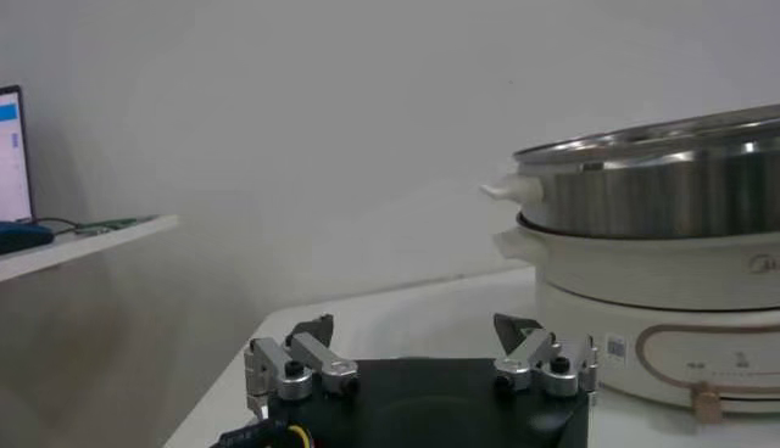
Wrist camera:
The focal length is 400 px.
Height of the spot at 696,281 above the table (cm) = 11.3
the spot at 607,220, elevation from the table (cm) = 16.1
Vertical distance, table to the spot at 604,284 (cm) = 10.5
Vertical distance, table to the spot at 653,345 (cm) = 6.0
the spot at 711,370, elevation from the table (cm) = 4.6
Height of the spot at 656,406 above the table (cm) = 0.0
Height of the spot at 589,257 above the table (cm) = 12.9
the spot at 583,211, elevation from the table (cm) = 16.8
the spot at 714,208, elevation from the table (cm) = 16.7
